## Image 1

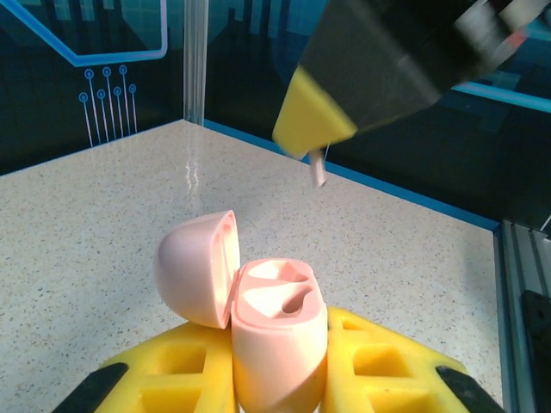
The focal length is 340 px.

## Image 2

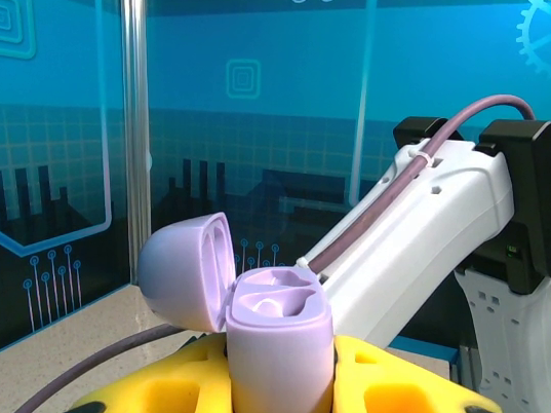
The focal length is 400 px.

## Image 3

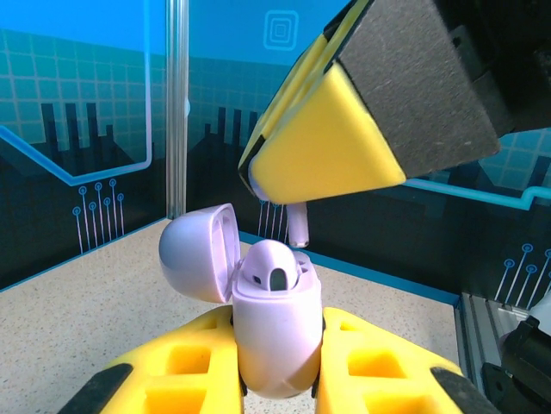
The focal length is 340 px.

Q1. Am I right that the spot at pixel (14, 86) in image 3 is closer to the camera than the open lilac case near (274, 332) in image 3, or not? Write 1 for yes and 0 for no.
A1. 0

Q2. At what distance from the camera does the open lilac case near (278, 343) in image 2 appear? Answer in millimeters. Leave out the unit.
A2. 66

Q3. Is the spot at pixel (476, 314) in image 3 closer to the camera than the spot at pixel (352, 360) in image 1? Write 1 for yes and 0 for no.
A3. 0

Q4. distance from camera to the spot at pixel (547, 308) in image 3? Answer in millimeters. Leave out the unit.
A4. 344

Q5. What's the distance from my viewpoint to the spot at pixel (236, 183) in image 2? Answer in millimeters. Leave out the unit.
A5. 861

